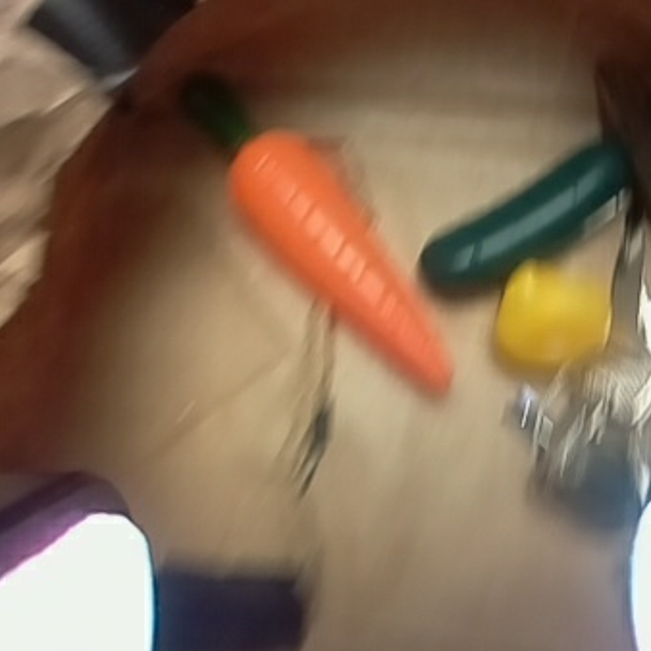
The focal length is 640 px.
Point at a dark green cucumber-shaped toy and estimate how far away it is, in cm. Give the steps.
Position in the image: (534, 224)
Edges: (430, 283), (630, 164)
Size in the image = sqrt((630 - 430)^2 + (283 - 164)^2) = 233 px
Physical size: about 7.6 cm
Distance from the camera = focal length * physical size / size in the image = 640 * 7.6 / 233 = 20.9 cm
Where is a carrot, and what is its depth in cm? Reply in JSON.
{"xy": [286, 189], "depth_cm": 20.1}
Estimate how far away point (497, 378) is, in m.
0.202
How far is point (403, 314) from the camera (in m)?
0.192
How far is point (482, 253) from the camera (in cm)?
19.6
